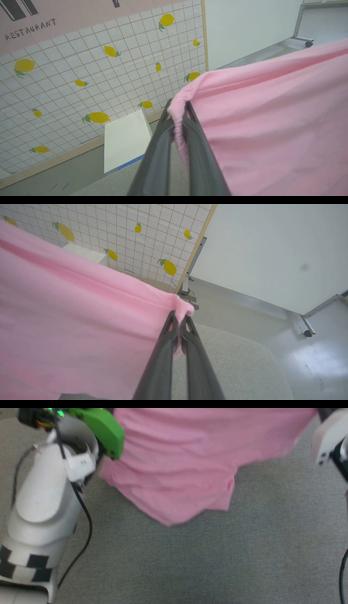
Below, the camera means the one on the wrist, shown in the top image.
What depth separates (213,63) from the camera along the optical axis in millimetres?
1052

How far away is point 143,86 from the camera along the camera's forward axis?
2.357 feet

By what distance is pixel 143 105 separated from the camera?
2.562ft

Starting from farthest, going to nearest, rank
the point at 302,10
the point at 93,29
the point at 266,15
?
the point at 302,10 → the point at 266,15 → the point at 93,29

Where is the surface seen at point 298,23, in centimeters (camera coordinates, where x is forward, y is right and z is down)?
(119.4, 119.1, -65.4)

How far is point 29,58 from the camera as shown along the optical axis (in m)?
0.467

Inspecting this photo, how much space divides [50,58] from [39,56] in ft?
0.106

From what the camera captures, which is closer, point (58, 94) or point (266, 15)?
point (58, 94)

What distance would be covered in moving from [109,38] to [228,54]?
2.882 feet

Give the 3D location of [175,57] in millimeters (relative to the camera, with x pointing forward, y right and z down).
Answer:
(703, 13, -189)

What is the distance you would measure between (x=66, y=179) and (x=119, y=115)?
0.447m

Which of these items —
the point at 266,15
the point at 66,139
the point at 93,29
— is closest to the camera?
the point at 93,29

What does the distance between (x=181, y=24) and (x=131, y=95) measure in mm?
440

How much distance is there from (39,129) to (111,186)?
60.2 centimetres

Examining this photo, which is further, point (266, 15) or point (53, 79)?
point (266, 15)

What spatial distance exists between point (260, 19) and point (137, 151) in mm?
1258

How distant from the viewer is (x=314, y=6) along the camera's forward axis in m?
2.035

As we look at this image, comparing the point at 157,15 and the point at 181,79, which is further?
the point at 181,79

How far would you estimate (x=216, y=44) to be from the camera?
96.9 centimetres

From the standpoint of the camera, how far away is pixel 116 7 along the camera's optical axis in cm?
50.4

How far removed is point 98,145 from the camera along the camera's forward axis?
80.5cm

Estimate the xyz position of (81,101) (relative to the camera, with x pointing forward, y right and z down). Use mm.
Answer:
(628, -434, 42)

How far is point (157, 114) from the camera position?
0.860 metres
